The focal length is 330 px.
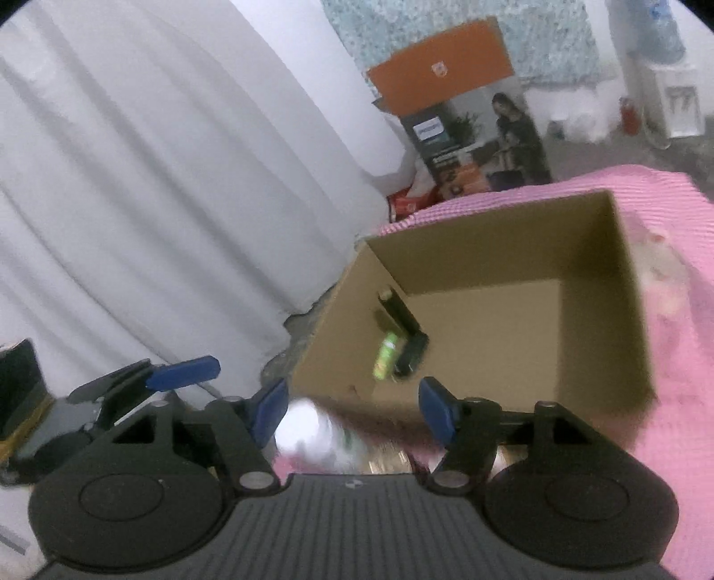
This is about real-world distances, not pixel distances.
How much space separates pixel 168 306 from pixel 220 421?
1.097m

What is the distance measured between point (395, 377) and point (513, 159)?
0.951 m

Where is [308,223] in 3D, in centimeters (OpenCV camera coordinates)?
(-20.0, -34.6, 137.5)

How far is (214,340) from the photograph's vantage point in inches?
44.56

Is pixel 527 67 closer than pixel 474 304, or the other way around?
pixel 474 304

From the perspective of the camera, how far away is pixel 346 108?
1.289 meters

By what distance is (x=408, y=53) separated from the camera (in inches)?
30.40

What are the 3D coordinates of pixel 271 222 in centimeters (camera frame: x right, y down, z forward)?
(-33.5, -33.1, 127.6)

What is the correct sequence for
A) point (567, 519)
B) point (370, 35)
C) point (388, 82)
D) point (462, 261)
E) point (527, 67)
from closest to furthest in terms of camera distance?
point (567, 519), point (462, 261), point (388, 82), point (527, 67), point (370, 35)

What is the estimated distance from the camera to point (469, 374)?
33.4 centimetres

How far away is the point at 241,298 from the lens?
1.225 m

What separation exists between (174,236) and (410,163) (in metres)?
1.204

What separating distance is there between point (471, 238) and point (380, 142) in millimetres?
1311

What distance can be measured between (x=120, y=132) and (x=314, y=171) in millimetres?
857

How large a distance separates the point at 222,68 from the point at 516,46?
1.281m

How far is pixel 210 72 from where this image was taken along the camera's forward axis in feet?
3.353

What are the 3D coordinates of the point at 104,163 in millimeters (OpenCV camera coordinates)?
(-836, -473, 801)

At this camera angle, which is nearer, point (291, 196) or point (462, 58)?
point (462, 58)

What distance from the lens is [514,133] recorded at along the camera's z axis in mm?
893

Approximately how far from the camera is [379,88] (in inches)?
34.75

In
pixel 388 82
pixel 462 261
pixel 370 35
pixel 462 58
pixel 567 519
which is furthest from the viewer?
pixel 370 35

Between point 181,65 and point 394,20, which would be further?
point 394,20

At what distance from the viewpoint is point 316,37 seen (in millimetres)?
1166
